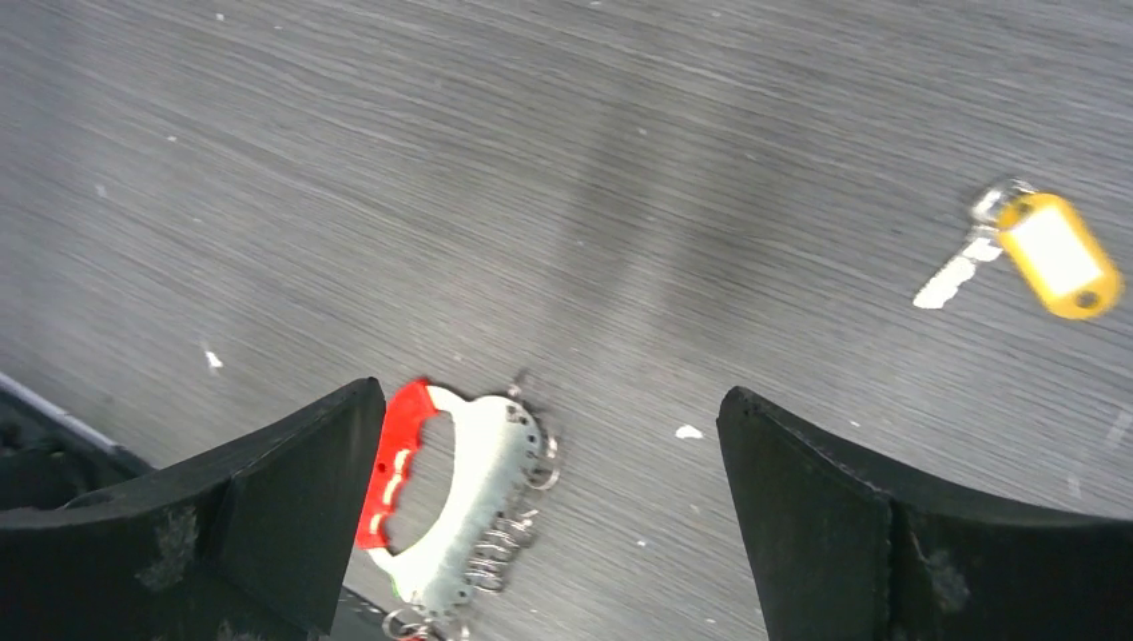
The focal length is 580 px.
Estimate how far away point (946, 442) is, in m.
0.23
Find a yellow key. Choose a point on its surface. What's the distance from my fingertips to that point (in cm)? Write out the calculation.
Where the fingertips would meet: at (547, 398), depth ~ 14.9 cm
Yellow key: at (1048, 241), depth ~ 19.6 cm
Ahead = object depth - fingertip depth = 19.6 - 14.9 = 4.7 cm
Right of the fingertips ~ 17.0 cm
Down from the fingertips ~ -4.8 cm
Total distance = sqrt(ahead**2 + right**2 + down**2) = sqrt(4.7**2 + 17.0**2 + (-4.8)**2) = 18.3 cm
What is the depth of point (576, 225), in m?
0.25
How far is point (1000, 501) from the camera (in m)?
0.07
